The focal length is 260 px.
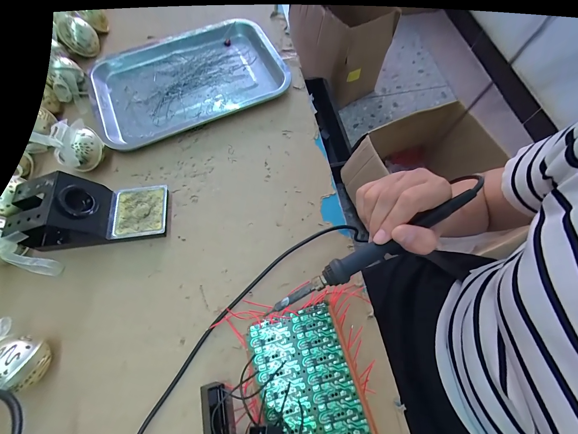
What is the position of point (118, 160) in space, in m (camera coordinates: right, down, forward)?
(-0.254, -0.085, 0.394)

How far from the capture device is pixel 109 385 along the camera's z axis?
28.6 centimetres

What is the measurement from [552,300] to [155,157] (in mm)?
478

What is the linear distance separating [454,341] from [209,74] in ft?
1.79

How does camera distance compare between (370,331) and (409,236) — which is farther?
(370,331)

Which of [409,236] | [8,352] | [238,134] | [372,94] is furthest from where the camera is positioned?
[372,94]

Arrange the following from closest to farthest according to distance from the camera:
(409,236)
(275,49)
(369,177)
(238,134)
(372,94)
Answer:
(409,236)
(238,134)
(275,49)
(369,177)
(372,94)

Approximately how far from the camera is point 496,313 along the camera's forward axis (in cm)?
30.4

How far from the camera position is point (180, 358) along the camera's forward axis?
0.29 metres

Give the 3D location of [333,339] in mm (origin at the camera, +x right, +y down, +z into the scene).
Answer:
(46, 124, 268)

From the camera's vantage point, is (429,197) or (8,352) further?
(8,352)

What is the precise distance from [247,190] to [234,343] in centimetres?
19.6

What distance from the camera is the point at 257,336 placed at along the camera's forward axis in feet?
0.89

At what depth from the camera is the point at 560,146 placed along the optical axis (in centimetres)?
25.7

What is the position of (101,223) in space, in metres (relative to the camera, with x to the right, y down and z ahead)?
(-0.235, 0.008, 0.331)

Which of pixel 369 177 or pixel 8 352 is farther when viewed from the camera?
pixel 369 177

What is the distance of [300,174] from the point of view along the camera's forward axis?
0.39 metres

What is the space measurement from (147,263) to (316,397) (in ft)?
0.82

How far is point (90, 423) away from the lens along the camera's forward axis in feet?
0.90

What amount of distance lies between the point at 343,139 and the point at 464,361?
0.98m

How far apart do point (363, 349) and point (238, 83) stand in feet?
1.44

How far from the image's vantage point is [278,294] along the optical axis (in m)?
0.33

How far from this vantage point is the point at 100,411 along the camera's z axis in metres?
0.28
